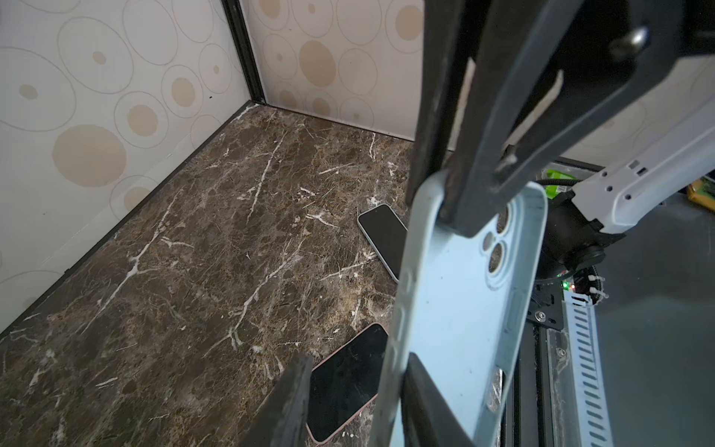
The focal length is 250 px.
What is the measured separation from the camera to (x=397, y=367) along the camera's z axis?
0.268 feet

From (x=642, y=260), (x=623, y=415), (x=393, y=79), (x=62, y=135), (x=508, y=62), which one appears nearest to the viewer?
(x=508, y=62)

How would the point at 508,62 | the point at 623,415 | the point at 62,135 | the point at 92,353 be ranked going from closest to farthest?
the point at 508,62, the point at 623,415, the point at 92,353, the point at 62,135

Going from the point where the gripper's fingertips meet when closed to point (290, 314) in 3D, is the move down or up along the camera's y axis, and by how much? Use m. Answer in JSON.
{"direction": "down", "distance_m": 0.084}

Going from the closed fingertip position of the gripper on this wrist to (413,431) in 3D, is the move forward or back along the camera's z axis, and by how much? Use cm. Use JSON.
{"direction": "back", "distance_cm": 1.9}

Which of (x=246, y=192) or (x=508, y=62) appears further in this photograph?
(x=246, y=192)

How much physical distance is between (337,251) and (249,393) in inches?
9.18

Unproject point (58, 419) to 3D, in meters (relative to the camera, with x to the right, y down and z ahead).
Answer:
(-0.382, 0.237, 0.322)

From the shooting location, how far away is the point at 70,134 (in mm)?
419

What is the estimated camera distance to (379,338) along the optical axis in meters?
0.369

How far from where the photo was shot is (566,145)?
7.7cm

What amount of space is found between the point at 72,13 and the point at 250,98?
0.408 metres

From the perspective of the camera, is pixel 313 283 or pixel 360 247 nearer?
pixel 313 283

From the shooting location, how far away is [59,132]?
406 millimetres

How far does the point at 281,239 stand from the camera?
1.548 ft

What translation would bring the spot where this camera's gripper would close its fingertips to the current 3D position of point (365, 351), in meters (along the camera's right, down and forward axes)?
(0.018, 0.120, 0.266)

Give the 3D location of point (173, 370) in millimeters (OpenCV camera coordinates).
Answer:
(-255, 193, 353)

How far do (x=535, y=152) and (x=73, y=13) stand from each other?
2.099 feet

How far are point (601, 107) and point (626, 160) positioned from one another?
314 millimetres

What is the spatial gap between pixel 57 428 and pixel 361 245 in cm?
46.6

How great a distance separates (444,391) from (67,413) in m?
0.495

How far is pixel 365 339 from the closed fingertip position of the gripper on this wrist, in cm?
29.5

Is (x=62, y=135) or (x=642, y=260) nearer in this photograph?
(x=62, y=135)

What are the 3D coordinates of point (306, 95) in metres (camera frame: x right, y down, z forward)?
(-0.139, -0.350, 0.731)

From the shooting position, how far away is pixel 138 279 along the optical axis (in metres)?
0.427

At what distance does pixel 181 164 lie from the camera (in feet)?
1.937

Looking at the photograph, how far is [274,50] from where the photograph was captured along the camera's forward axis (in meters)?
0.669
